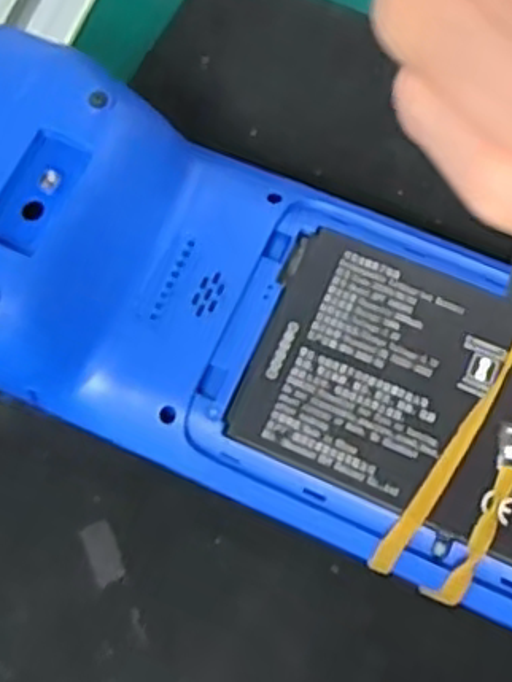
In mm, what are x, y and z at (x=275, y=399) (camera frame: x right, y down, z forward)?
(5, 14, 225)

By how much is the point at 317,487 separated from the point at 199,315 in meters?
0.050

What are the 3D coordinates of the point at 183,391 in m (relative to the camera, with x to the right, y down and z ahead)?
(-0.017, 0.012, 0.228)

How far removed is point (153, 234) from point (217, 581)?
0.087 meters

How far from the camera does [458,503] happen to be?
21.3cm

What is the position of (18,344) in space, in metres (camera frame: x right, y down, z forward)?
(-0.055, 0.000, 0.219)

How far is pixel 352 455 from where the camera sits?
219mm

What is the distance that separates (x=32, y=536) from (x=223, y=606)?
52mm

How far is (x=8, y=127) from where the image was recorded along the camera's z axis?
21.5 centimetres

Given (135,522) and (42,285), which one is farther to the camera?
(135,522)

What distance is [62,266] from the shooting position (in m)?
0.218

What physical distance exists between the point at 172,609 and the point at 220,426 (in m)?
0.048

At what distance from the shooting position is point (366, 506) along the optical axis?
0.218 meters

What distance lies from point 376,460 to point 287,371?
0.030m

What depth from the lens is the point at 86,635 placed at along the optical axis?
236 millimetres

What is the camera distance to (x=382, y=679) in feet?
0.739

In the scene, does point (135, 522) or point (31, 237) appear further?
point (135, 522)

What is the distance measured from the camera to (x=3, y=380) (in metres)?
0.230

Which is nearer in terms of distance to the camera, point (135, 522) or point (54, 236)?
point (54, 236)

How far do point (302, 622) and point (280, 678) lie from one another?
0.013 meters

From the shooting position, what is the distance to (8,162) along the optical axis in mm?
214
